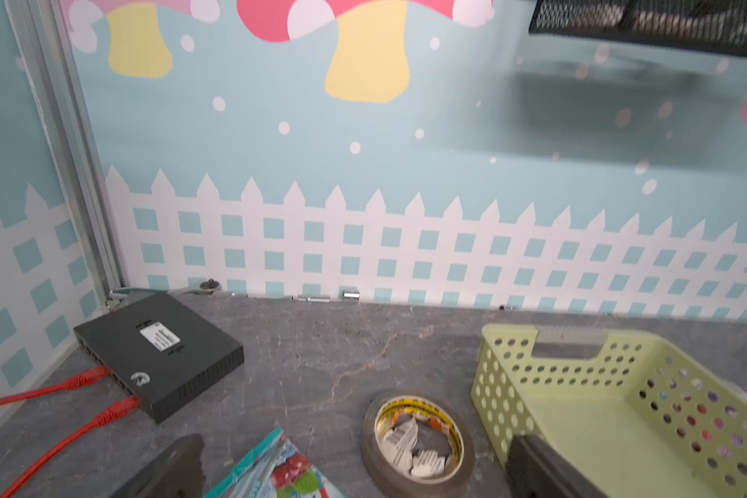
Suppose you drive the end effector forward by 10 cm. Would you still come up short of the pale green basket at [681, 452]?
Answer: yes
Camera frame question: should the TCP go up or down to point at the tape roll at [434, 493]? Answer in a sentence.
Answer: Camera frame says down.
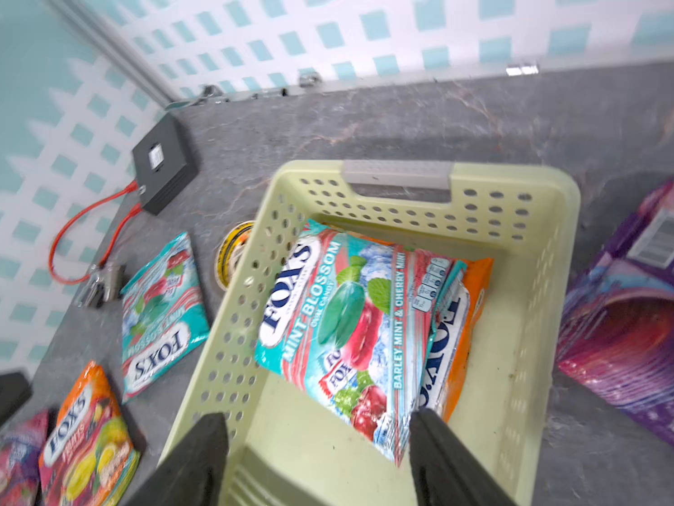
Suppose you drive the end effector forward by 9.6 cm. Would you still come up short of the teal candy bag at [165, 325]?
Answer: yes
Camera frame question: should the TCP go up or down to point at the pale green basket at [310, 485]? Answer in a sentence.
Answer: Camera frame says down.
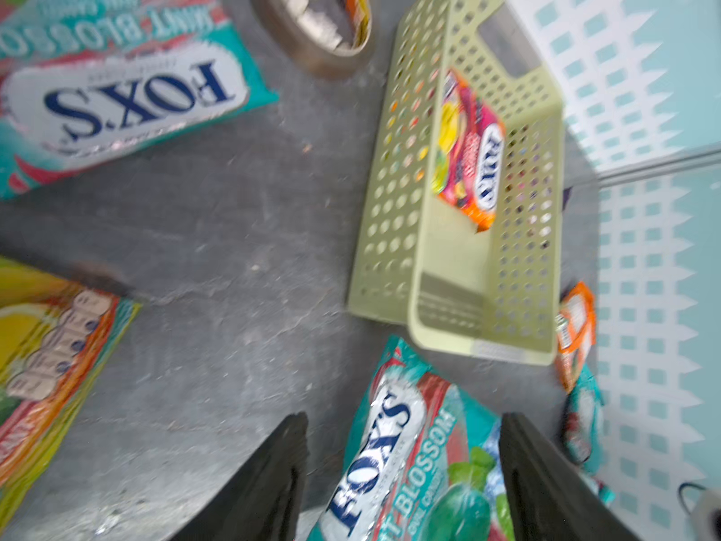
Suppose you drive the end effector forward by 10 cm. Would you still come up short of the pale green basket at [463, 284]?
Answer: yes
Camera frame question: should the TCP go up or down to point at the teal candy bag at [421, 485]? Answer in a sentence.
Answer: Camera frame says down.
